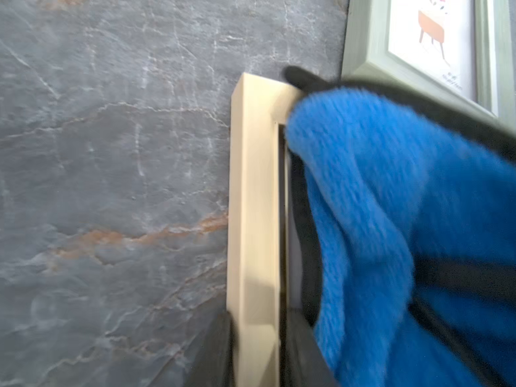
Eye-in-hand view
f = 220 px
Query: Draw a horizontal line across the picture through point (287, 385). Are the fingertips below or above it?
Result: above
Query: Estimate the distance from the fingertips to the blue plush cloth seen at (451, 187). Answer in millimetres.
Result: roughly 90 mm
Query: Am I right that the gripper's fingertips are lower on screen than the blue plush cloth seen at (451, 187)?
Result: yes
